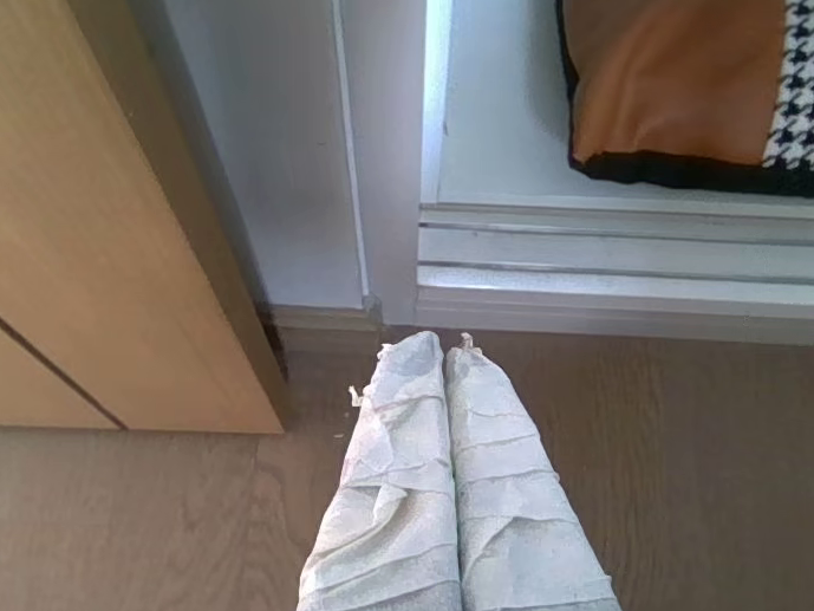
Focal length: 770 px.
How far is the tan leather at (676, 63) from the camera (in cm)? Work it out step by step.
True span ≈ 17.2 cm
Edge pixels: (573, 63), (781, 63)
Span in pixels = 781 − 573 = 208 px
Depth = focal length × true span ÷ span in pixels = 770 × 17.2 ÷ 208 = 63.7 cm
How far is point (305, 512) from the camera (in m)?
0.73
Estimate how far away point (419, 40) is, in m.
0.43
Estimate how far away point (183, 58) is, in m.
0.43
